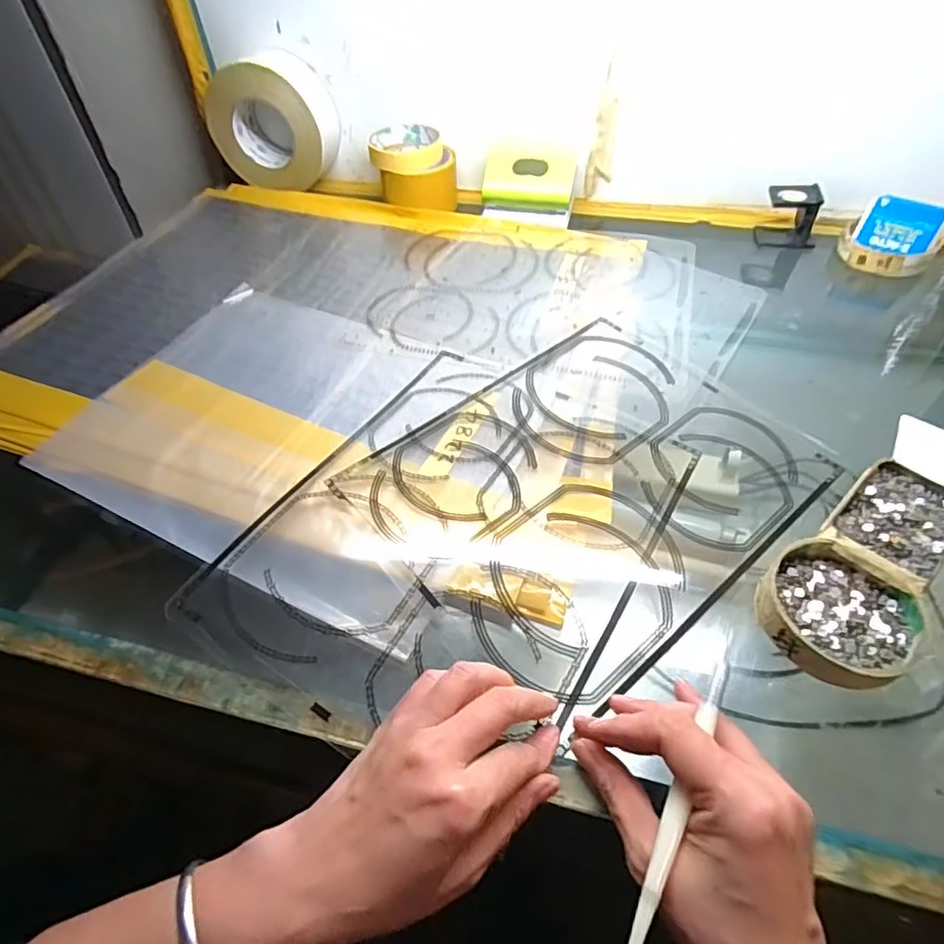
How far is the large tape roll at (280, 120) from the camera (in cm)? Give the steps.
Edges: (272, 49), (272, 189)
Actual size ≈ 16.6 cm
Apparent size = 189 - 49 = 140 px
Focal length ≈ 580 px
Depth = focal length · actual size / apparent size = 580 · 16.6 / 140 = 68.8 cm
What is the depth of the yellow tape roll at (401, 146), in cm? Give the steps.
Edges: (367, 148), (445, 148)
Actual size ≈ 9.0 cm
Apparent size = 445 - 367 = 78 px
Depth = focal length · actual size / apparent size = 580 · 9.0 / 78 = 66.9 cm
